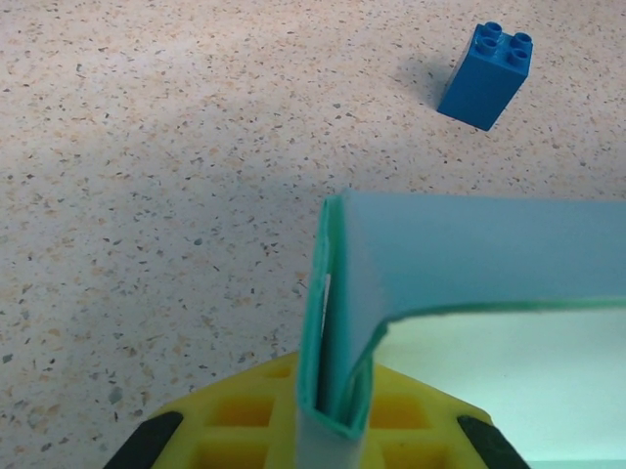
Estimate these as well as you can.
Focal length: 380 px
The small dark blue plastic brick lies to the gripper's right.
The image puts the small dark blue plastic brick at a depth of 19.3 cm.
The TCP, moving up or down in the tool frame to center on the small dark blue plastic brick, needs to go 5.8 cm up.
